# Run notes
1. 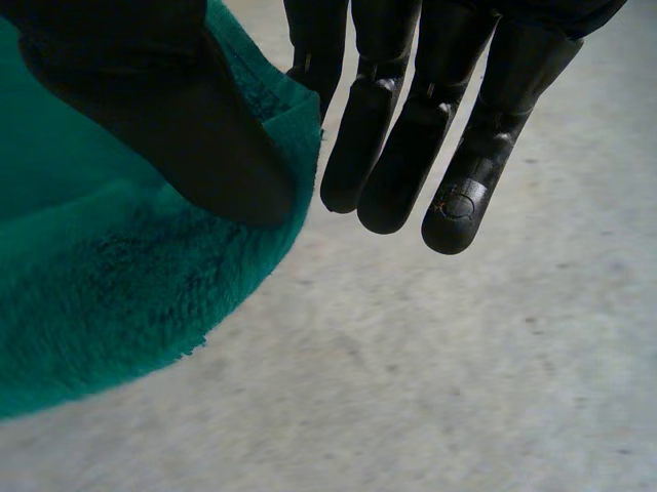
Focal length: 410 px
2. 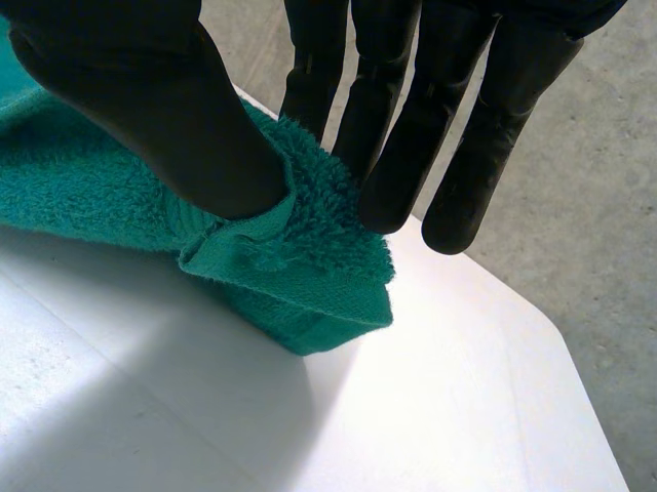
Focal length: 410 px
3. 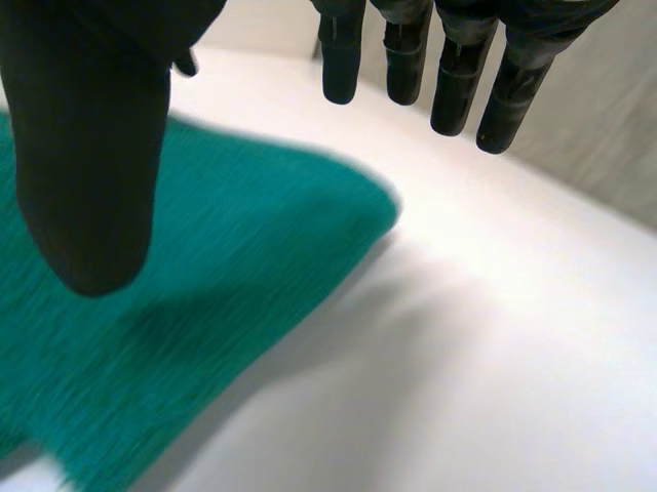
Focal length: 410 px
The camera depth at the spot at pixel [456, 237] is 35 cm.
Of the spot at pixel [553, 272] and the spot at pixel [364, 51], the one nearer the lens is the spot at pixel [553, 272].
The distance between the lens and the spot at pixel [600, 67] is 52 cm.
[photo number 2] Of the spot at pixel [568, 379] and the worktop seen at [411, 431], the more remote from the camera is the spot at pixel [568, 379].
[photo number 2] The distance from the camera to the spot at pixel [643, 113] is 54 cm.
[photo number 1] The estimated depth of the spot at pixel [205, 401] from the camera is 55 cm.
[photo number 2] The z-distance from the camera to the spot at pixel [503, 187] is 62 cm.
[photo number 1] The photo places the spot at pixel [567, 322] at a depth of 69 cm.
